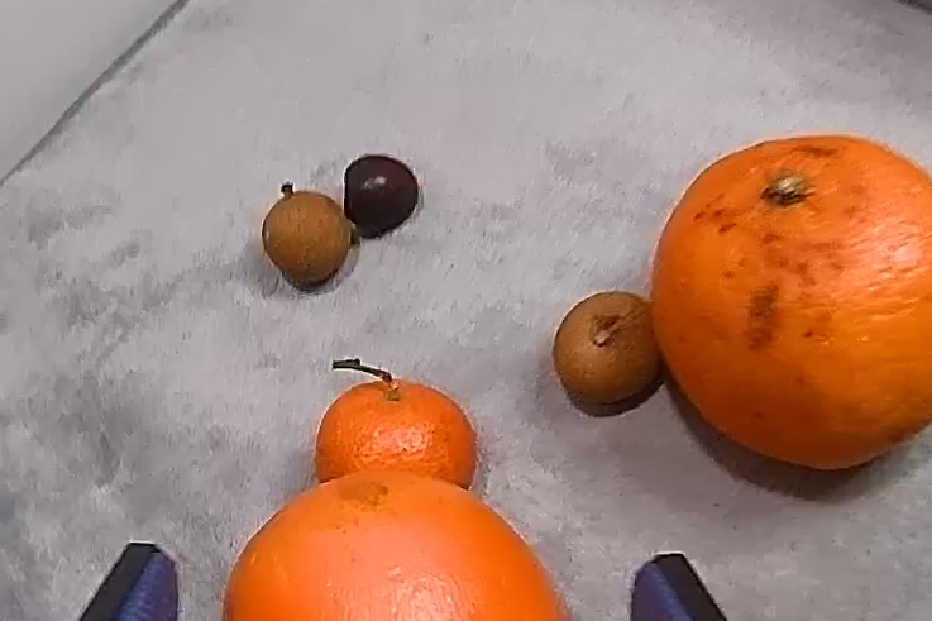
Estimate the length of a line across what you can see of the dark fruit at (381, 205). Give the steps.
Physical span ~ 2.4 cm
Edges: (381, 154), (381, 234)
Span in the image = 234 - 154 = 80 px
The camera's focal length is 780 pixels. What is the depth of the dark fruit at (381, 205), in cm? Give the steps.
Distance = focal length * physical span / span in the image = 780 * 2.4 / 80 = 23.4 cm
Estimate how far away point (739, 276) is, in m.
0.132
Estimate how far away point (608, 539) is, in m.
0.166
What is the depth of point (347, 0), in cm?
30.2
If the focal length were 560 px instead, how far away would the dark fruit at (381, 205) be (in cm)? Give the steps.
Distance = focal length * physical span / span in the image = 560 * 2.4 / 80 = 16.8 cm
